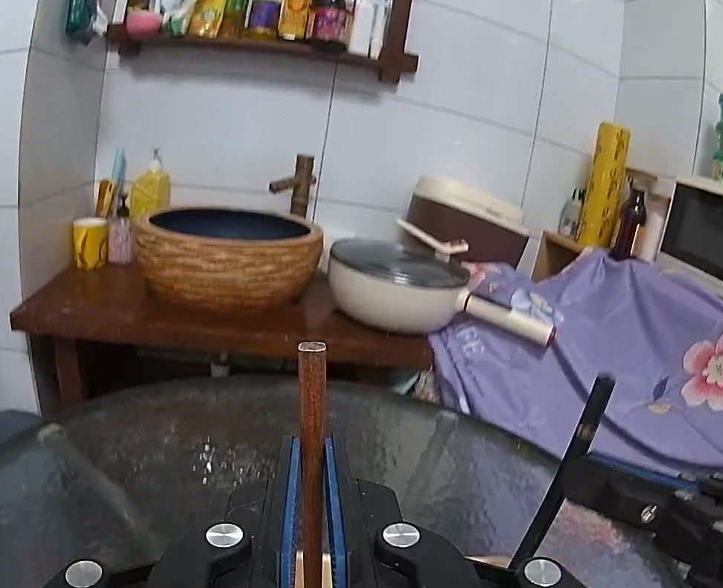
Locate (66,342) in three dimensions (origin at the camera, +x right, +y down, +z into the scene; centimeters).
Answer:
(-54.0, 8.2, 71.2)

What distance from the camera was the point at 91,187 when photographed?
100.1 cm

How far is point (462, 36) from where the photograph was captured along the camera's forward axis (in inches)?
43.23

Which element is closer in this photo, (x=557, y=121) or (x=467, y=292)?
(x=467, y=292)

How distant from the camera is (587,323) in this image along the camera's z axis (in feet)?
3.039

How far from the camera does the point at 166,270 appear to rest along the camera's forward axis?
75.7 cm

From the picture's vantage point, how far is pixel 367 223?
1221 millimetres

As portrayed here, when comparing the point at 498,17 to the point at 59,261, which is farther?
the point at 498,17

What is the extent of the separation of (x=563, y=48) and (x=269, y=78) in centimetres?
87.7

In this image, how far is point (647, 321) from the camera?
866mm

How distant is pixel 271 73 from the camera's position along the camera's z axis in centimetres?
104.4

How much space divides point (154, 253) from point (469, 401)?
2.074ft

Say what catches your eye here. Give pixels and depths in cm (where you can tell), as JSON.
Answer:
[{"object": "brown chopstick", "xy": [313, 423], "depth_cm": 11.6}, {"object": "round glass table", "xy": [91, 499]}]

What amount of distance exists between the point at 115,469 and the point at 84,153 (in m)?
0.864

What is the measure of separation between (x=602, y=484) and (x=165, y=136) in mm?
1168

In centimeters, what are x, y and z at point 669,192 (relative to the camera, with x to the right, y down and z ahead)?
(79.9, -27.3, 96.4)

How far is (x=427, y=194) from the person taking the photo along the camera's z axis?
105.4 cm

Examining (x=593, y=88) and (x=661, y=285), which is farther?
(x=593, y=88)
